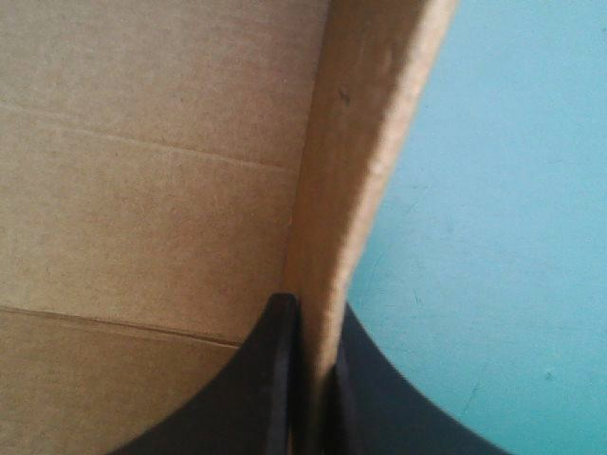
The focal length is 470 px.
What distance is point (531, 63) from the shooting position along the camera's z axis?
0.739 ft

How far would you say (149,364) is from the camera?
7.87 inches

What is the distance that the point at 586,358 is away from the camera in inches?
9.15

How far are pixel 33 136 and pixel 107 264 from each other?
5.9 cm

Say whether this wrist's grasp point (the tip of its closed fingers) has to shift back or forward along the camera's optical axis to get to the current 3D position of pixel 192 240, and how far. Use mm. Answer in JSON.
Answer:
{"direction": "forward", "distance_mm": 74}

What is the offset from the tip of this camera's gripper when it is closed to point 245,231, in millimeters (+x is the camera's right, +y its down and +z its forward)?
(-25, -21, 74)

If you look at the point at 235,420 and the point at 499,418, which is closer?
the point at 235,420

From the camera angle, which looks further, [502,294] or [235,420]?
[502,294]

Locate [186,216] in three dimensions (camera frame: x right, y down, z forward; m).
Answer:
(-0.048, 0.005, 0.195)

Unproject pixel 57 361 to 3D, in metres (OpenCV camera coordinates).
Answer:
(-0.103, 0.066, 0.200)

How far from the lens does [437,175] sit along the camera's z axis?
22.9 centimetres

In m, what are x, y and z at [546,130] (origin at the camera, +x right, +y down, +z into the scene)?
(0.117, -0.036, 0.227)

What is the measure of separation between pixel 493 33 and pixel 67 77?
0.622 feet

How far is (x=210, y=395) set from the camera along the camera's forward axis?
0.07 m

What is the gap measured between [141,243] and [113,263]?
15 millimetres

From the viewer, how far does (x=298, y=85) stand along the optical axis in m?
0.19

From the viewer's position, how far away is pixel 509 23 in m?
0.22

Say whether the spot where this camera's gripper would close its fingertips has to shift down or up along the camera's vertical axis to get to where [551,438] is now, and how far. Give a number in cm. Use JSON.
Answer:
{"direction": "down", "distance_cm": 8.4}

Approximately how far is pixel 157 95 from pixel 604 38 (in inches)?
8.15

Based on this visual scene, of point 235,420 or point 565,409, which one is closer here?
point 235,420

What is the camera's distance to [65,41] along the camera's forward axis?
0.18 meters

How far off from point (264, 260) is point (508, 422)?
0.493ft

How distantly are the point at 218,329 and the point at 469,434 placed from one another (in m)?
0.15

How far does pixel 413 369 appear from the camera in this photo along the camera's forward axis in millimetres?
234

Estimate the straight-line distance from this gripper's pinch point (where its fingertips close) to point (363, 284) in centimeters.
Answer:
11.4
